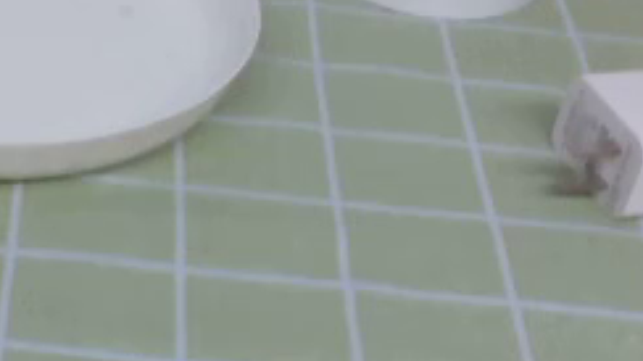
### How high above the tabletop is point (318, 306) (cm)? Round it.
0 cm

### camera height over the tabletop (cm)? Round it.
28 cm

